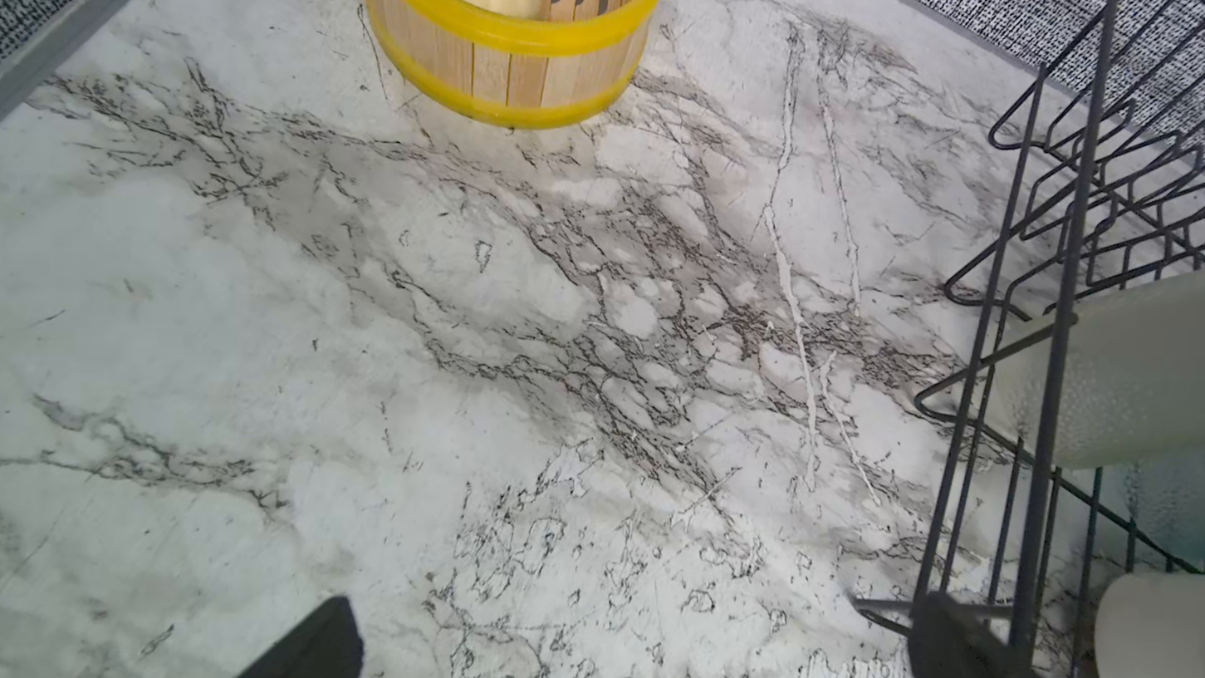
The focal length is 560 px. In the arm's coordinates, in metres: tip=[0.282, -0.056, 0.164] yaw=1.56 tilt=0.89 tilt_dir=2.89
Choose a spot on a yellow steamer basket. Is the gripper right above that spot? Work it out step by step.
Yellow steamer basket: at (520, 74)
Going straight down, the gripper lands at: (521, 588)
Gap right in the picture: about -0.018 m
Gap up in the picture: about 0.221 m
Picture right, in the arm's axes = (cos(yaw), sin(yaw)) = (cos(1.56), sin(1.56)) = (0.011, 1.000)
Picture up, in the arm's axes = (-sin(yaw), cos(yaw)) = (-1.000, 0.011)
Move = gap right * picture right + gap up * picture up = -0.018 * (0.011, 1.000) + 0.221 * (-1.000, 0.011) = (-0.221, -0.016) m
Target = tip + move = (0.282, -0.056) + (-0.221, -0.016) = (0.061, -0.072) m
Length of the move = sqrt((-0.221)^2 + (-0.016)^2) = 0.222 m
Lined up (within 0.02 m)? 0.222 >= 0.02, so no
